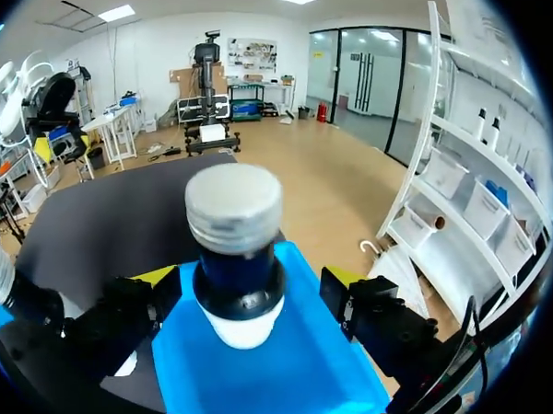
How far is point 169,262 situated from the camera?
25.9 cm

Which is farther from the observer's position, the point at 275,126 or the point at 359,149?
the point at 275,126

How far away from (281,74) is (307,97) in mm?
902

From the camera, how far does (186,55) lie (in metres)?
2.632

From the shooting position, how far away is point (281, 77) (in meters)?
3.793

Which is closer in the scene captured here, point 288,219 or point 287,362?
point 287,362

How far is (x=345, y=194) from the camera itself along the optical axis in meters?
1.845

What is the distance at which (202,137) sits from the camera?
212.5 centimetres

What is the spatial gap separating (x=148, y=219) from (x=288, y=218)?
127.0 cm

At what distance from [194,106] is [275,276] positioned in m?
3.525

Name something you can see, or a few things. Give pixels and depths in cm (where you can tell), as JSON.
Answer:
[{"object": "bottle", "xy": [235, 253], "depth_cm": 7.1}, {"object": "bin floor", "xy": [270, 383]}]

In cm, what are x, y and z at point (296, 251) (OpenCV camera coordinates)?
(2.3, 5.0, 21.5)

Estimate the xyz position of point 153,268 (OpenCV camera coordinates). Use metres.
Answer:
(-0.185, 0.096, 0.245)

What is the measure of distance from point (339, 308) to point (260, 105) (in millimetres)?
4241

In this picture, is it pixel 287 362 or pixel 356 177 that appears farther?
pixel 356 177

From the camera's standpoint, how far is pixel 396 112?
2508 millimetres

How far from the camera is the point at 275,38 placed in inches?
121.63

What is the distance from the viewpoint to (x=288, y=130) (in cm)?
322.1
